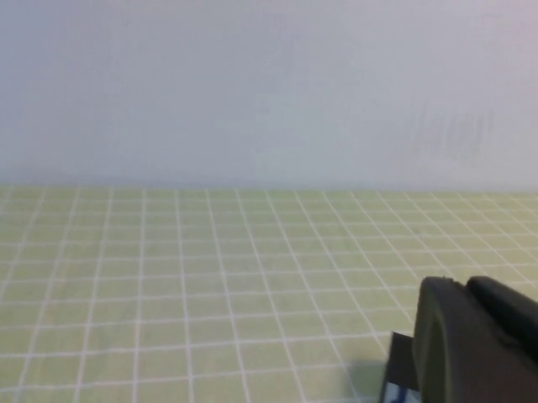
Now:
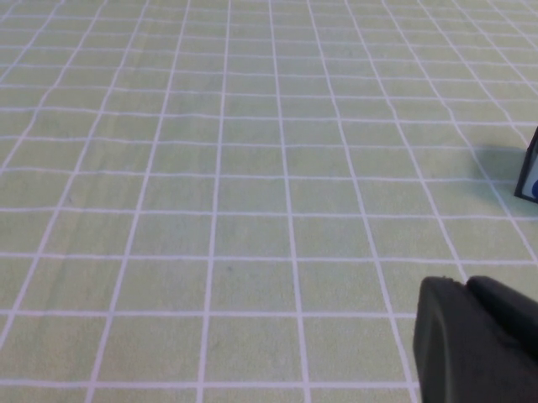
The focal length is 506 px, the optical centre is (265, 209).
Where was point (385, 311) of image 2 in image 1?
out of view
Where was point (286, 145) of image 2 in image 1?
[192, 376]
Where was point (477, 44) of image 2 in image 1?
[348, 250]
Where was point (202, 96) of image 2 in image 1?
[119, 328]
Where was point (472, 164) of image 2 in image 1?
[344, 381]
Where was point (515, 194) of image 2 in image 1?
out of view
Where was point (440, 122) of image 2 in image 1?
[319, 337]
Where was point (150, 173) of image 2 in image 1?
out of view
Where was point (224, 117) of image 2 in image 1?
[138, 350]
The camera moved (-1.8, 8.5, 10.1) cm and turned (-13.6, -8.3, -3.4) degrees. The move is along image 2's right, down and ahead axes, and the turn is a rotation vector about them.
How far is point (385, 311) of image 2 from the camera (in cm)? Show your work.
In image 1: out of view, so can't triangulate
Depth ≈ 27.0 cm
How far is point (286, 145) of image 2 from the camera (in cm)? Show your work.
In image 1: (192, 376)
Lens distortion: small
With the camera's turn undone = (192, 376) rotated by (13.6, 8.3, 3.4) degrees = (262, 247)
Disparity in y = 247 - 145 = 102 px
Pixels from centre = 247 - 209 = 38 px
Depth = (focal length × move down - pixels from centre × move ahead) / disparity = (506 × 8.5 - 38 × 10.1) / 102 = (4301 - 383.8) / 102 = 3917.2 / 102 = 38.4 cm
